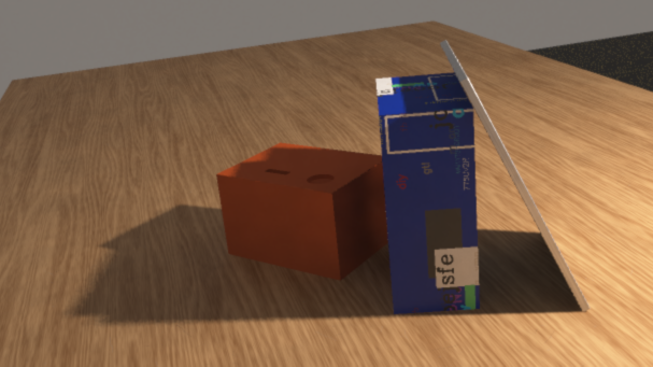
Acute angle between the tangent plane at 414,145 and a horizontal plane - 90 degrees
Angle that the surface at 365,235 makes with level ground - 90 degrees
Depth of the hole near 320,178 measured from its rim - 0.004 meters
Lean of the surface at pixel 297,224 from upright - 0 degrees
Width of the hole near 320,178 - 0.021 meters
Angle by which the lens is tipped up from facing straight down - 69 degrees
